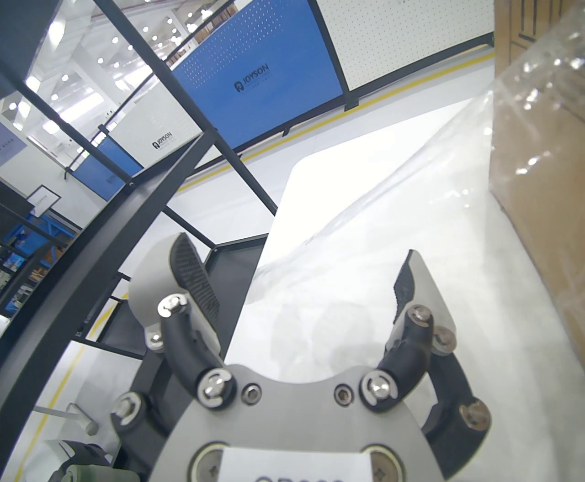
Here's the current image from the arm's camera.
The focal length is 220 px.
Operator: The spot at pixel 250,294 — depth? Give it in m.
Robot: 0.251
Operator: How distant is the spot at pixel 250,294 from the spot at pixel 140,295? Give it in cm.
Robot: 18.1
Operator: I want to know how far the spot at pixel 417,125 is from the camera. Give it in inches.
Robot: 11.4
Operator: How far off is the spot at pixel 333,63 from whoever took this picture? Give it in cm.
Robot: 179.1
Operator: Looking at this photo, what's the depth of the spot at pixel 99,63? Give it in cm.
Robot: 299.8
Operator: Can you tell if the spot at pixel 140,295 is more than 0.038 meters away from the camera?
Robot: Yep
